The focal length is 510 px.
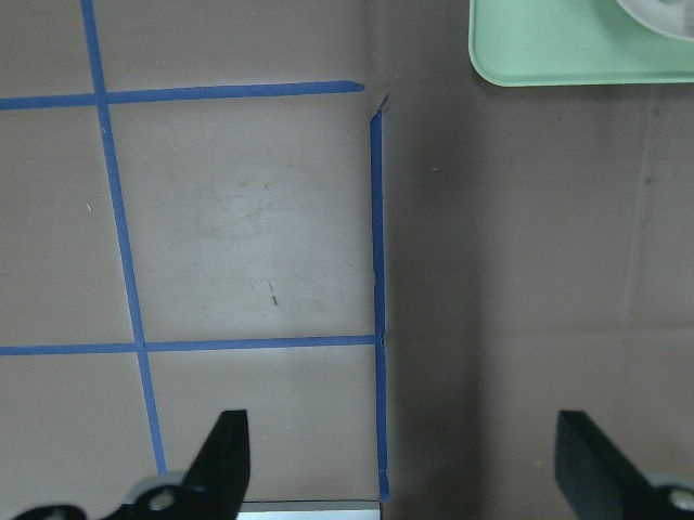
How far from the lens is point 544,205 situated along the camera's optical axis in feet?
1.527

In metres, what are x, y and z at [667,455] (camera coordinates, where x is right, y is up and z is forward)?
(0.335, -0.211, 0.542)

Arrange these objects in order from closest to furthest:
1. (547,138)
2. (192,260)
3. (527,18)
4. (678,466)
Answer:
(527,18) < (547,138) < (192,260) < (678,466)

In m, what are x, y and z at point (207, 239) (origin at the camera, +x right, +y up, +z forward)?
(-0.139, 0.018, 0.476)

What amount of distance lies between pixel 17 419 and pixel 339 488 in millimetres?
352

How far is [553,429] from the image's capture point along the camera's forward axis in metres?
0.532

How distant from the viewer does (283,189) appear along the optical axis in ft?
1.514

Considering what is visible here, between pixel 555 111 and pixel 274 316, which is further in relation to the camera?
pixel 274 316

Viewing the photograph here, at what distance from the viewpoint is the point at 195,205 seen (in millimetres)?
467

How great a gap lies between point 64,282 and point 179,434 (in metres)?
0.197

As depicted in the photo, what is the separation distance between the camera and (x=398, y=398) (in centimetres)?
52.4

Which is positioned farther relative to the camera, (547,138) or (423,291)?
(423,291)

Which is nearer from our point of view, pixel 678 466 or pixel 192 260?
pixel 192 260

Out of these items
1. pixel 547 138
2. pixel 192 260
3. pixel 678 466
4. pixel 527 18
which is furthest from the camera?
pixel 678 466

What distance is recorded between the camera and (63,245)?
479mm

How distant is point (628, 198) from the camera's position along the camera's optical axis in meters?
0.463

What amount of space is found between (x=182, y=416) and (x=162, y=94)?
323 millimetres

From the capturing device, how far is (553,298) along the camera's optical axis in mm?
492

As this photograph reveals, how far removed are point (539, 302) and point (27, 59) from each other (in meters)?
0.510

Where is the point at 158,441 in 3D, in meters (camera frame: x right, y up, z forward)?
(-0.211, -0.195, 0.543)

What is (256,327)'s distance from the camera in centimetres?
50.2

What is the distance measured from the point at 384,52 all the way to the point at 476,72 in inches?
3.16

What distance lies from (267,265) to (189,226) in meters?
0.081
